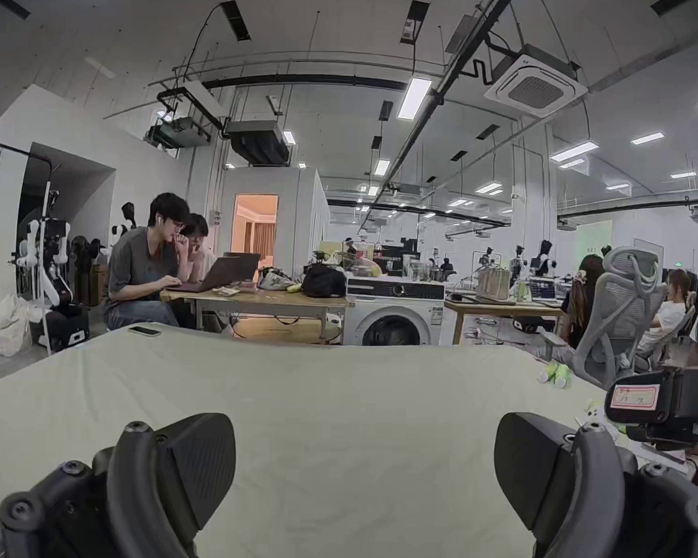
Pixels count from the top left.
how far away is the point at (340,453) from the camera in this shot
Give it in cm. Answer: 45 cm.
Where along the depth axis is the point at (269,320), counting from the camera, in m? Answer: 1.94 m.
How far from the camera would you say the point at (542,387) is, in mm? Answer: 720 mm.
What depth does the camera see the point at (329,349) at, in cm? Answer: 111 cm.
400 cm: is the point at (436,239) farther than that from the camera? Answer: Yes.
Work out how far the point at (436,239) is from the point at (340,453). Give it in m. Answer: 8.60 m.
